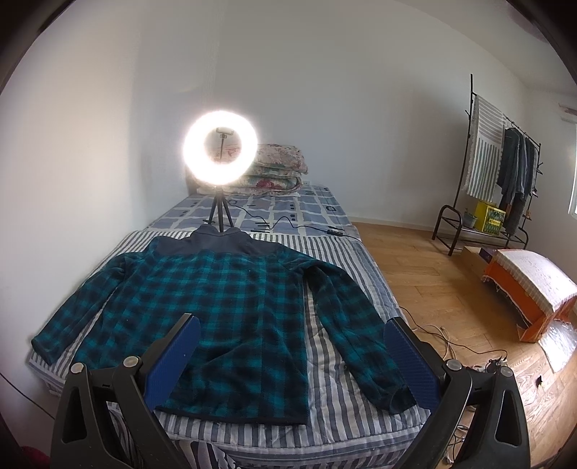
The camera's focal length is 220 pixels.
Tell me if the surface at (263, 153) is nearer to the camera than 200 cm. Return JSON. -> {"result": true}
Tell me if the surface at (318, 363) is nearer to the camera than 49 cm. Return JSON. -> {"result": true}
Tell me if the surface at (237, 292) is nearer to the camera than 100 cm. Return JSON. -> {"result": true}
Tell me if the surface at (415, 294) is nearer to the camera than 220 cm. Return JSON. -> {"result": true}
